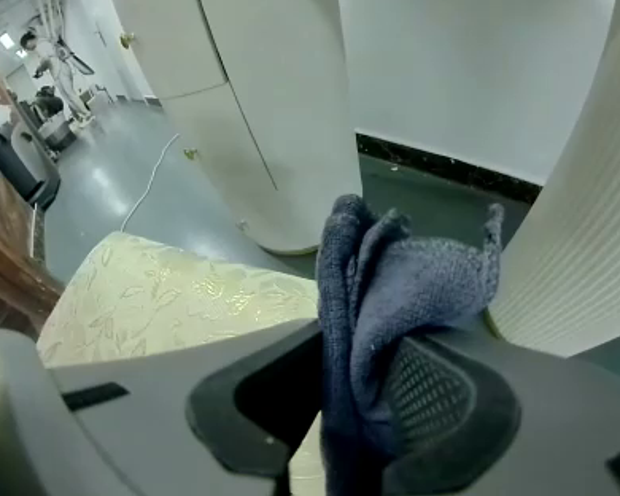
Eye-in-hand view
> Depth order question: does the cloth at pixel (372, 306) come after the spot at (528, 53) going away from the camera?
No
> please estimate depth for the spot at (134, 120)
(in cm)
190.9 cm
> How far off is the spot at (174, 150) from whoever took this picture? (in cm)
130.8 cm
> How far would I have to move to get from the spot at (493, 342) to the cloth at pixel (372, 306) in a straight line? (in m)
0.048 m
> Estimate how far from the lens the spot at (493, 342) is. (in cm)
6.9 cm
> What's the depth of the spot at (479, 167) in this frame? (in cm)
58.2 cm
